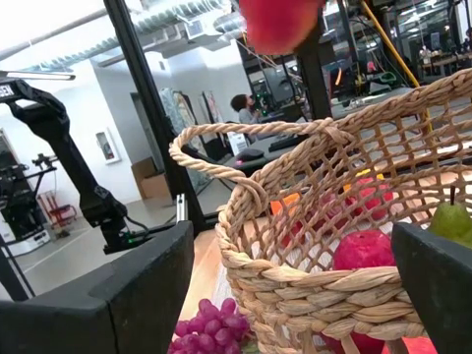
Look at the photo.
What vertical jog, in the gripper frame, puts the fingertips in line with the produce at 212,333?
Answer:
Down by 244 mm
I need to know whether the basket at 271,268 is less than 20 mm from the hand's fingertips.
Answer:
No
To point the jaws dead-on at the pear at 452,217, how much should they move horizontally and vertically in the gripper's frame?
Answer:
Right by 174 mm, down by 94 mm
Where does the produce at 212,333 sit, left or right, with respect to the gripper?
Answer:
Left
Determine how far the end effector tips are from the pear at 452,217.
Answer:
277 mm
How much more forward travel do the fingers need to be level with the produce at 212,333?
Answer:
191 mm
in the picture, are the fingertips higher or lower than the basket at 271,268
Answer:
Higher
